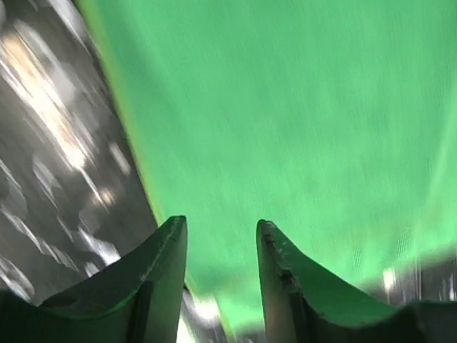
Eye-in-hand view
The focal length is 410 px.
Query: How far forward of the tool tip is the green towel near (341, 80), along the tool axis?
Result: ~101 mm
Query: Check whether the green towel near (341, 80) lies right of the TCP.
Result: yes
